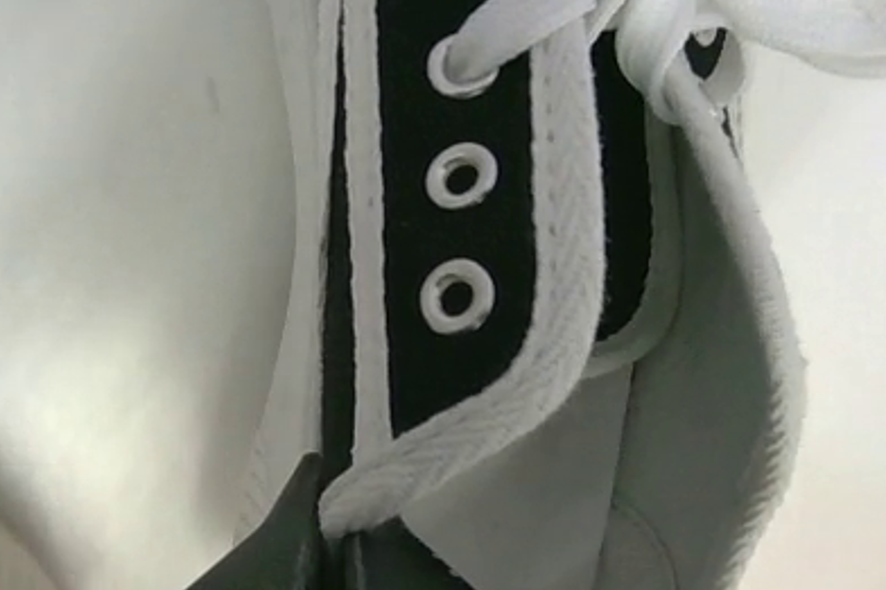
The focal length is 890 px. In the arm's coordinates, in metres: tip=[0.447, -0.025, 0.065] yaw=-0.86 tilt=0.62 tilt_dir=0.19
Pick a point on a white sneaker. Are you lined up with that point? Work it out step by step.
White sneaker: pixel (557, 378)
Going straight down, the gripper lands at: (253, 365)
Error right in the picture ~ 0.017 m
Error up in the picture ~ 0.029 m
Picture right, in the arm's axes = (cos(yaw), sin(yaw)) = (cos(-0.86), sin(-0.86)) = (0.652, -0.758)
Picture up, in the arm's axes = (-sin(yaw), cos(yaw)) = (0.758, 0.652)
Move = error right * picture right + error up * picture up = 0.017 * (0.652, -0.758) + 0.029 * (0.758, 0.652) = (0.033, 0.006) m
New position = tip + move = (0.447, -0.025) + (0.033, 0.006) = (0.480, -0.019) m
Length of the move = sqrt(0.033**2 + 0.006**2) = 0.034 m
Lined up (within 0.02 m)? 0.034 >= 0.02, so no
